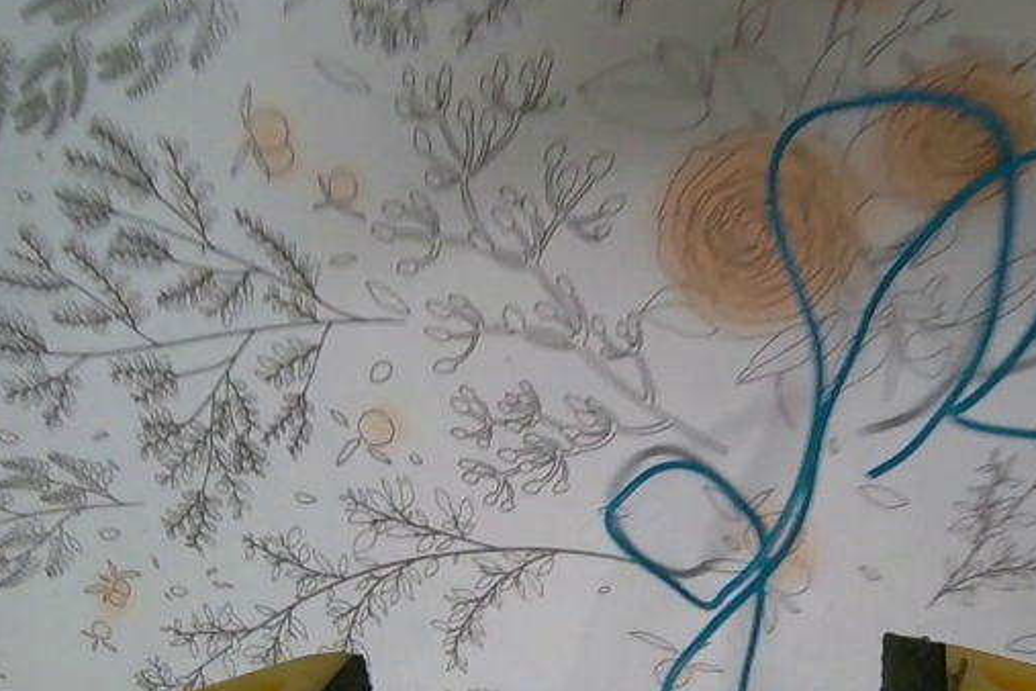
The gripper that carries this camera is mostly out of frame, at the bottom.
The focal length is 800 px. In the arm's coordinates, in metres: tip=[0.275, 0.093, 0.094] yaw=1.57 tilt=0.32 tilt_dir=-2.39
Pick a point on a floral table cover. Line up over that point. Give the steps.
Floral table cover: pixel (364, 227)
Where the gripper would land: (711, 469)
Gap right in the picture ~ -0.076 m
Gap up in the picture ~ 0.052 m
Picture right, in the arm's axes = (cos(yaw), sin(yaw)) = (cos(1.57), sin(1.57)) = (0.001, 1.000)
Picture up, in the arm's axes = (-sin(yaw), cos(yaw)) = (-1.000, 0.001)
Move = gap right * picture right + gap up * picture up = -0.076 * (0.001, 1.000) + 0.052 * (-1.000, 0.001) = (-0.052, -0.076) m
Target = tip + move = (0.275, 0.093) + (-0.052, -0.076) = (0.223, 0.017) m
Length of the move = sqrt((-0.052)**2 + (-0.076)**2) = 0.092 m
Lined up before moving (within 0.02 m)? 0.092 >= 0.02, so no
